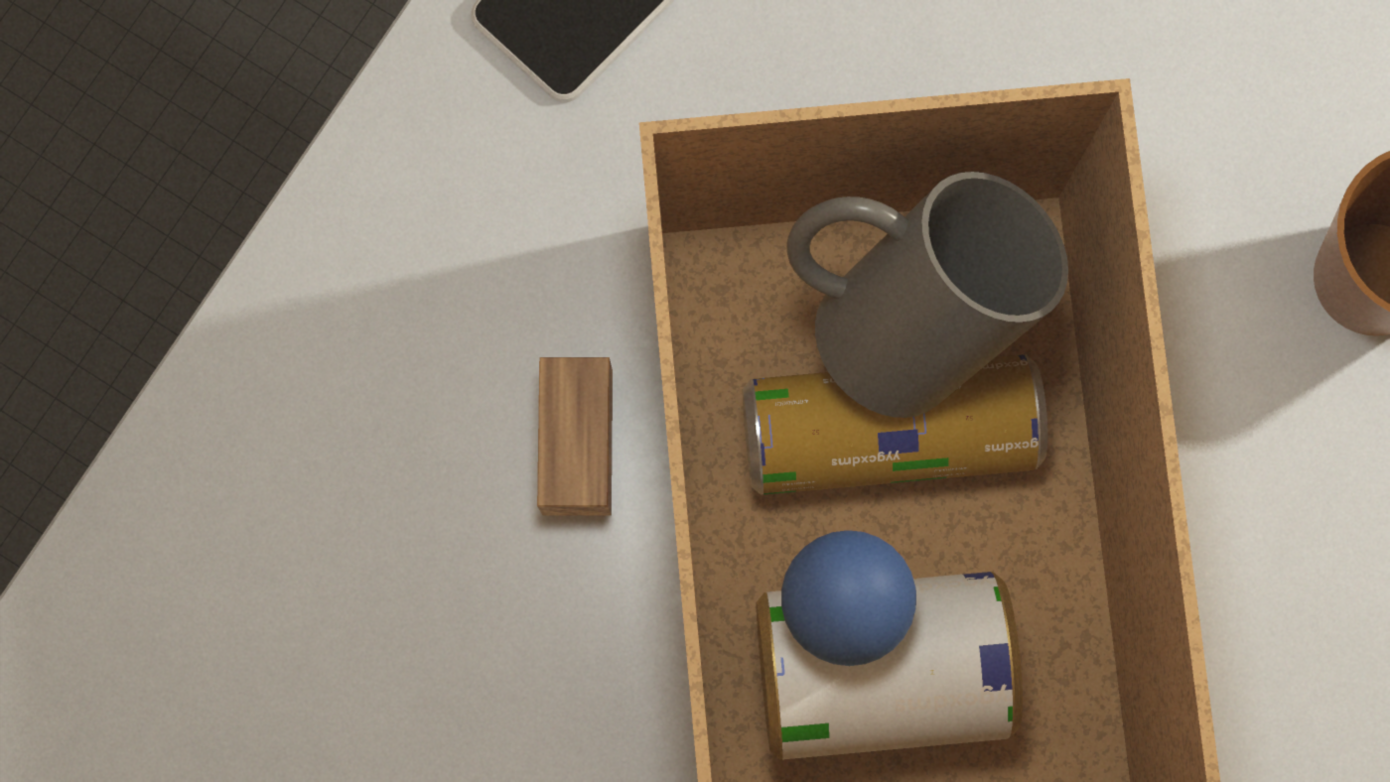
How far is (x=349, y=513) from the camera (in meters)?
1.08

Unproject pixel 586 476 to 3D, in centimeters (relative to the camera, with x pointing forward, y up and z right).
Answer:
(104.6, -3.9, -4.9)

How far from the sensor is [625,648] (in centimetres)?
106.8

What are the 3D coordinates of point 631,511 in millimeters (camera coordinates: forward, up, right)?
(1079, -56, -29)

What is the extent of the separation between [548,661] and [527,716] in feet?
0.09

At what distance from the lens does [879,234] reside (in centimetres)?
109.8

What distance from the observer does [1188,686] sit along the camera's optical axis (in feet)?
2.97

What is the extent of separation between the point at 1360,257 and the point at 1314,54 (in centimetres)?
10.3

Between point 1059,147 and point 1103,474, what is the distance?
0.497ft

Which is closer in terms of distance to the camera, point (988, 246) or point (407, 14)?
point (988, 246)

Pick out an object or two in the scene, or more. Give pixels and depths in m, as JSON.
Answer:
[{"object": "ball", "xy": [848, 597], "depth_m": 0.943}, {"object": "mug", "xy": [907, 301], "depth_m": 0.952}]

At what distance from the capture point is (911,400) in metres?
1.00

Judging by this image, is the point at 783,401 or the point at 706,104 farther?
the point at 706,104

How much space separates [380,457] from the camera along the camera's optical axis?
42.69 inches

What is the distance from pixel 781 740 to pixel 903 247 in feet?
0.72

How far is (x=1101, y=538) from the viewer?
1068 mm

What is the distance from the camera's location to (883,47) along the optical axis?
1117mm

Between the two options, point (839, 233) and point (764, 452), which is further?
point (839, 233)
